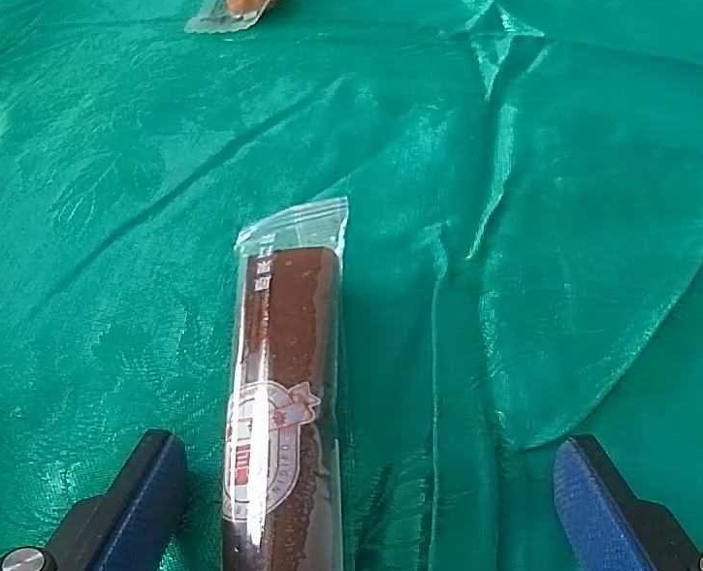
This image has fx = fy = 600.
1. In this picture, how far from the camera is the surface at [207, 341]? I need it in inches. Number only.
5.4
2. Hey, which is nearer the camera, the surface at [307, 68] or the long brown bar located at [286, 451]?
long brown bar located at [286, 451]
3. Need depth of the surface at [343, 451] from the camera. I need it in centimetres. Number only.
12.0
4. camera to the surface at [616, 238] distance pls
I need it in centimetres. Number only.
15.4
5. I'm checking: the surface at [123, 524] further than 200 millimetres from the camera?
no
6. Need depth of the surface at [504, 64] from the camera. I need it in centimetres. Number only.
21.1
